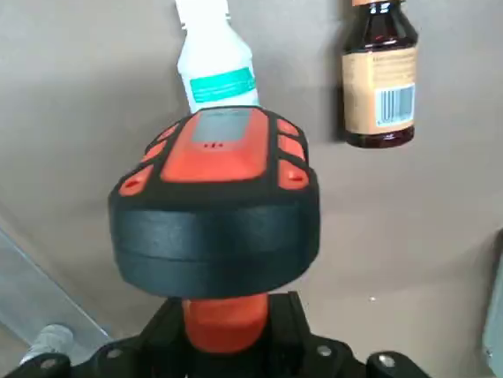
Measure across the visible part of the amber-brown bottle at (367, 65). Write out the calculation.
Physical size ≈ 4.4 cm
Edges: (339, 65), (416, 67)
Size in the image = √((416 - 339)² + (67 - 65)²) = 77 px
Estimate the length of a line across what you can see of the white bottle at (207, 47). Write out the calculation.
Physical size ≈ 3.7 cm
Edges: (181, 51), (244, 42)
Size in the image = √((244 - 181)² + (51 - 42)²) = 64 px
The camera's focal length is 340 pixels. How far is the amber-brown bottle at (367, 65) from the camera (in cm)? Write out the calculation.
Distance = focal length · physical size / size in the image = 340 · 4.4 / 77 = 19.4 cm
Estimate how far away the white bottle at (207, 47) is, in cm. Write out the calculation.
Distance = focal length · physical size / size in the image = 340 · 3.7 / 64 = 19.7 cm
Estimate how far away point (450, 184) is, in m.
0.27
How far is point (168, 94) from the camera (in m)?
0.24
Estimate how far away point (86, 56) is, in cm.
22.4
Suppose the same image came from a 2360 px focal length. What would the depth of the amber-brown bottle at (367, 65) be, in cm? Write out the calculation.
Distance = focal length · physical size / size in the image = 2360 · 4.4 / 77 = 134.9 cm
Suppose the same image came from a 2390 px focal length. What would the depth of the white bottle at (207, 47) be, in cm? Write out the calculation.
Distance = focal length · physical size / size in the image = 2390 · 3.7 / 64 = 138.2 cm
